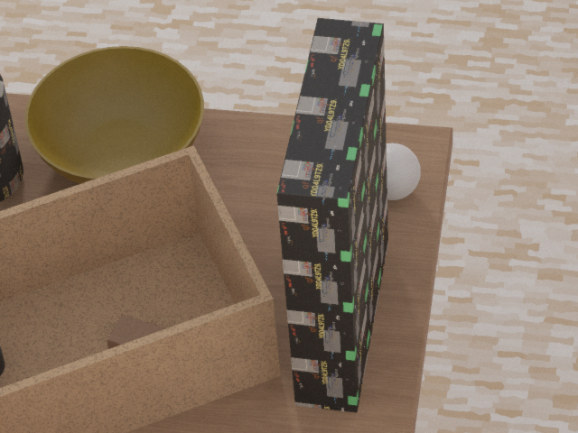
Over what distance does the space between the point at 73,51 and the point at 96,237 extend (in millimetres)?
1487

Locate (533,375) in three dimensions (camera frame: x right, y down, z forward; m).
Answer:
(0.354, 0.231, 2.932)

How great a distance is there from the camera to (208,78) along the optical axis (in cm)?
334.1

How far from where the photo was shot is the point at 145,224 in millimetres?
1962

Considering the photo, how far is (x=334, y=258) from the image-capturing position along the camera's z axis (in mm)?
1687

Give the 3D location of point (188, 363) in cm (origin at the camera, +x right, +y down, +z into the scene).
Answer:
(-9.1, 13.3, 182.1)

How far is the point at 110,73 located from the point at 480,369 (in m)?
1.026

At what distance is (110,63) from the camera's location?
2103 millimetres

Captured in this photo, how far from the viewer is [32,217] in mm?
1891

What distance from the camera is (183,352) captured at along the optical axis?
1805 mm

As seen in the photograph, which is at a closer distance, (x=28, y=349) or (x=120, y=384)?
(x=120, y=384)

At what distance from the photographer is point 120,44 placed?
3.400m

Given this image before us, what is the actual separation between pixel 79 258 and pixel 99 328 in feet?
0.246

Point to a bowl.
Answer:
[113,111]

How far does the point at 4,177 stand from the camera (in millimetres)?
2018

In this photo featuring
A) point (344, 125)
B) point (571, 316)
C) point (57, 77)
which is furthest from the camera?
point (571, 316)

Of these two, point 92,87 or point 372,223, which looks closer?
point 372,223

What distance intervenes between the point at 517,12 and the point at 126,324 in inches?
64.75
